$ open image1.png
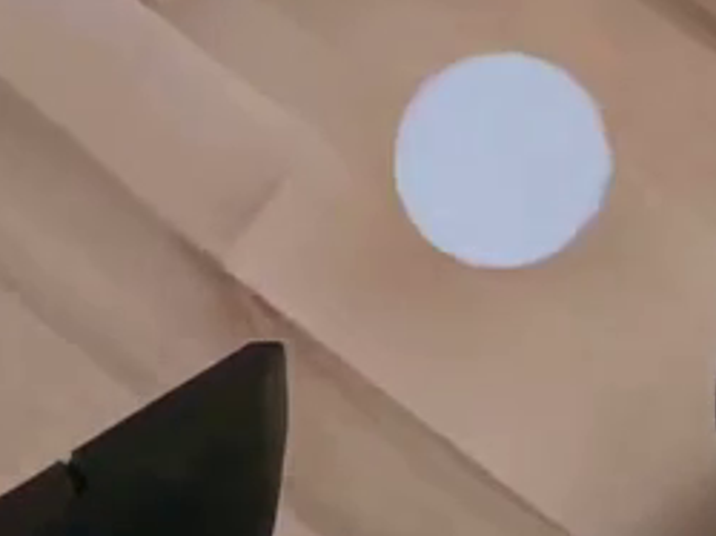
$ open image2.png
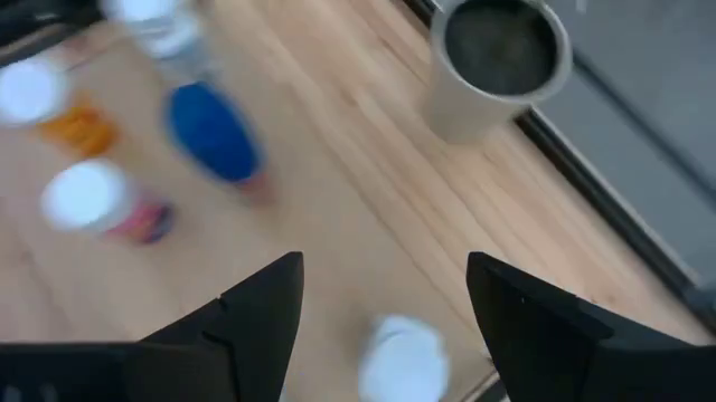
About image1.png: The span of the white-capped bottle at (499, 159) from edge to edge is 4.5 cm.
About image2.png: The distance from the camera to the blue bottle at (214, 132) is 20.3 cm.
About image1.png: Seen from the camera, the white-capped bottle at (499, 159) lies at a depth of 19.3 cm.
